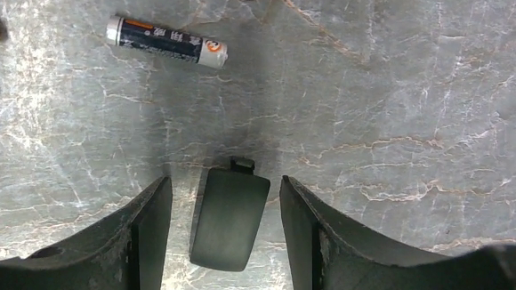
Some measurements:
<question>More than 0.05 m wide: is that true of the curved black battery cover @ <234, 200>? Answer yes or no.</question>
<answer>No</answer>
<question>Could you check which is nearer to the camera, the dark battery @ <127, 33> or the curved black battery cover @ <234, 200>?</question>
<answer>Should be the dark battery.</answer>
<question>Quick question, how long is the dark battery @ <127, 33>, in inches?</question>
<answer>Roughly 1.7 in at its longest.</answer>
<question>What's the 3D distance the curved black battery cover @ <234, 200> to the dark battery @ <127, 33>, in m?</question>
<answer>Roughly 0.079 m in a straight line.</answer>
